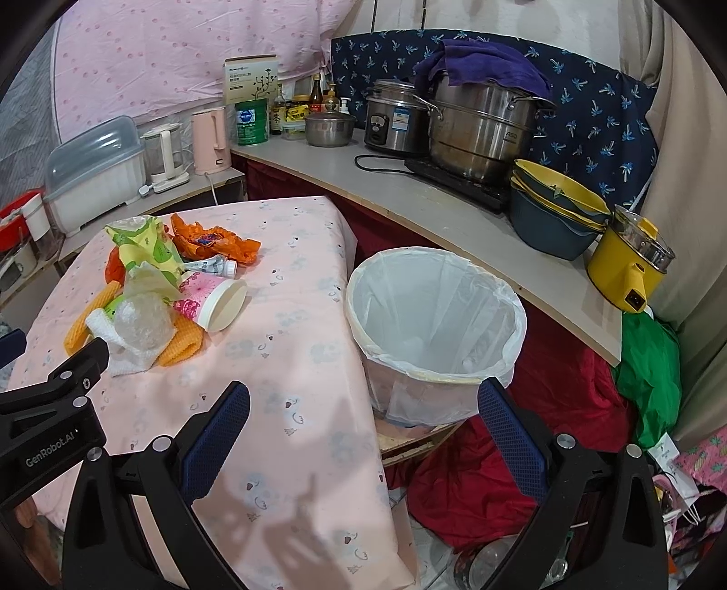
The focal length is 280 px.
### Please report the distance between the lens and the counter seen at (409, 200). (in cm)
Approx. 56.3 cm.

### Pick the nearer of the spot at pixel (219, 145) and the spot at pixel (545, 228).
The spot at pixel (545, 228).

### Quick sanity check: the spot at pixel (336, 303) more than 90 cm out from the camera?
No.

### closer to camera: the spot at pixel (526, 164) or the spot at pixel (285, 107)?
The spot at pixel (526, 164).

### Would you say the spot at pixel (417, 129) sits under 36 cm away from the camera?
No.

